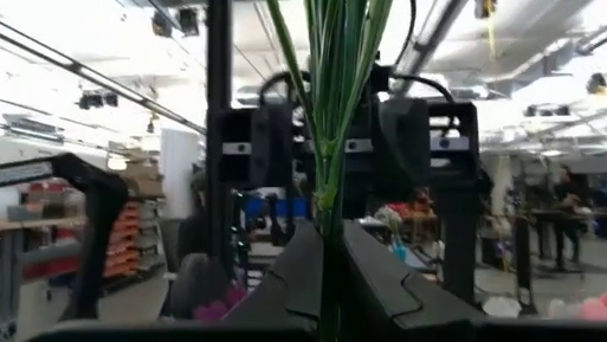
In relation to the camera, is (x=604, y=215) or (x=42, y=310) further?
(x=604, y=215)

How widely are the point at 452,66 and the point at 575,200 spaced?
8.129ft

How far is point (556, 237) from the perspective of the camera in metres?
5.15

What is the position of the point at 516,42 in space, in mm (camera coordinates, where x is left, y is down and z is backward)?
(-2219, -1347, -4119)

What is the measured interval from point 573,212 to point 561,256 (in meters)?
0.59

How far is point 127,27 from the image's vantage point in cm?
323.9

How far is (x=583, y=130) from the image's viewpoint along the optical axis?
5200mm

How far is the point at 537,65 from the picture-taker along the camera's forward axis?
15.234ft

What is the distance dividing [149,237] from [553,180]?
5.43m

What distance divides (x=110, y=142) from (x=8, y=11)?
233.5cm

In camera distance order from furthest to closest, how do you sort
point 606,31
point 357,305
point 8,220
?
1. point 606,31
2. point 8,220
3. point 357,305

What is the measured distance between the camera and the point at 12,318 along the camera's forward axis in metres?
3.03

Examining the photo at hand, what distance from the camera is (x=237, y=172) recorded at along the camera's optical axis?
0.865ft

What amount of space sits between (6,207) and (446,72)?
497.4 centimetres

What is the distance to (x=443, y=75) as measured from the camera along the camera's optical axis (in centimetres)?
489.6

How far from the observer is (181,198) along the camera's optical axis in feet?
17.52

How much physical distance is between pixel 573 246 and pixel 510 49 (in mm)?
2769

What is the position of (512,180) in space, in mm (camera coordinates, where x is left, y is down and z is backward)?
(-2779, 127, -5218)

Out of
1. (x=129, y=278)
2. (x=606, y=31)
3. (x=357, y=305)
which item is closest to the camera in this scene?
(x=357, y=305)

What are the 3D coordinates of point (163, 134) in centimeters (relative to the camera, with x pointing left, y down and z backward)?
(194.5, -51.1, -522.5)

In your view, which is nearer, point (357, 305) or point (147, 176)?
point (357, 305)

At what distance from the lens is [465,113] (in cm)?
25.7

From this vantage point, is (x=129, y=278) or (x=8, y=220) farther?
(x=129, y=278)
